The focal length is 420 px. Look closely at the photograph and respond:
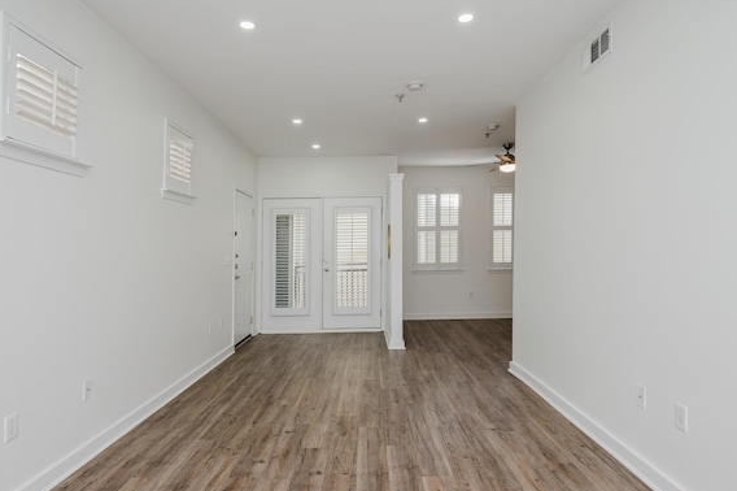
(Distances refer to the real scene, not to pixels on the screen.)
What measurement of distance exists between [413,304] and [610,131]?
17.9ft

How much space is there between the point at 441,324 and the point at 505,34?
5.16 metres

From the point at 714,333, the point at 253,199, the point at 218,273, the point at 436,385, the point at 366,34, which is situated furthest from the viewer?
the point at 253,199

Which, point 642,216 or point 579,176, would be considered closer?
point 642,216

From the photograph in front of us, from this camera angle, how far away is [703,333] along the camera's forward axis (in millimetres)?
1911

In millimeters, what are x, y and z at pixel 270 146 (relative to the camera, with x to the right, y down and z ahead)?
(-1337, -1349, 5809)

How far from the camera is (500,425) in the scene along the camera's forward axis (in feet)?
9.73

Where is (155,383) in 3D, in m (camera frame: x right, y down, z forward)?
(-1.68, 1.09, 3.29)

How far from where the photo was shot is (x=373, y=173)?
21.3 ft

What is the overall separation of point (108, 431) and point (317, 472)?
55.5 inches

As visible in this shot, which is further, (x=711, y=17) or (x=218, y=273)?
(x=218, y=273)

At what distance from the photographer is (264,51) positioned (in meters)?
3.11

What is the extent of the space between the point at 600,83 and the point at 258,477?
10.4 ft

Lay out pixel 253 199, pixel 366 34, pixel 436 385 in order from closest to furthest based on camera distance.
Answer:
pixel 366 34 → pixel 436 385 → pixel 253 199

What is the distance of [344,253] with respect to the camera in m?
6.44

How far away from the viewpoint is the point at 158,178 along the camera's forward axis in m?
3.40

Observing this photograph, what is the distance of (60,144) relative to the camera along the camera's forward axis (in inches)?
89.7

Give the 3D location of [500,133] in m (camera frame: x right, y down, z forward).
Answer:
(1.66, -1.41, 5.38)

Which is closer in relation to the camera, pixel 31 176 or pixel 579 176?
pixel 31 176

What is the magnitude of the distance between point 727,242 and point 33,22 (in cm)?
339

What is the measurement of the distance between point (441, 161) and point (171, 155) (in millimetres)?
4709

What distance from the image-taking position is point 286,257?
6442 mm

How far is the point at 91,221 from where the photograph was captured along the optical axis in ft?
8.43
